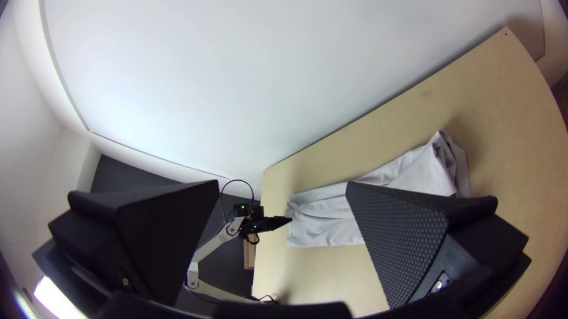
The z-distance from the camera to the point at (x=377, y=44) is 392 millimeters.
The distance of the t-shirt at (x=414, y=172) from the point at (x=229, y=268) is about 1808 millimeters.
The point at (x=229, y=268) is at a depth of 1527 millimeters.
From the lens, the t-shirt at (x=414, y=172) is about 365 millimeters away.
